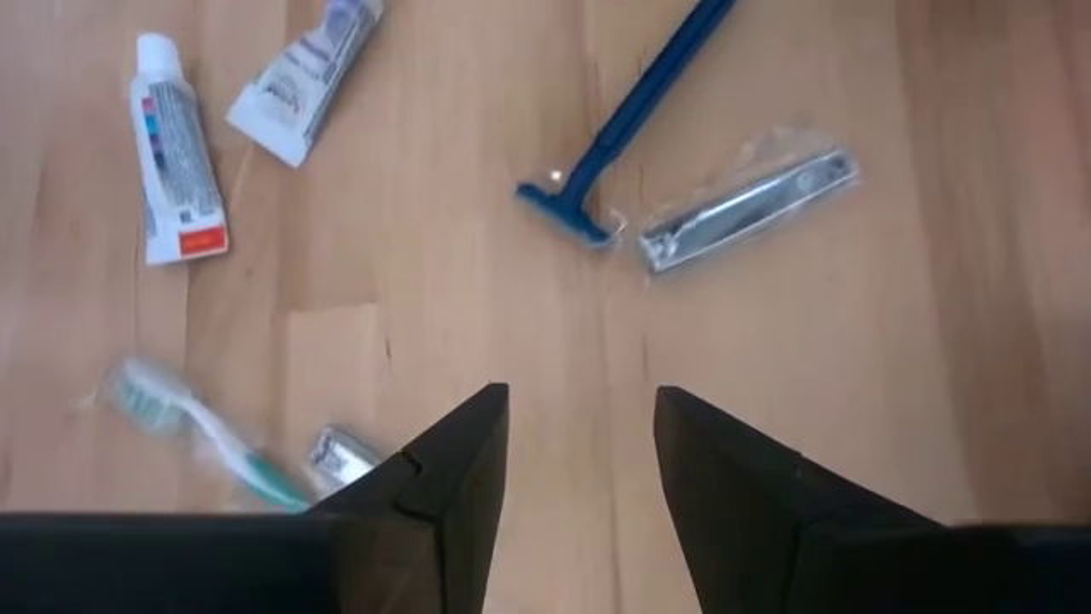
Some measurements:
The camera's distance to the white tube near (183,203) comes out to 24.0 cm.
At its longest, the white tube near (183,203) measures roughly 10.2 cm.
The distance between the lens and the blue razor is 20.1 cm.
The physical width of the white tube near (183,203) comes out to 2.7 cm.
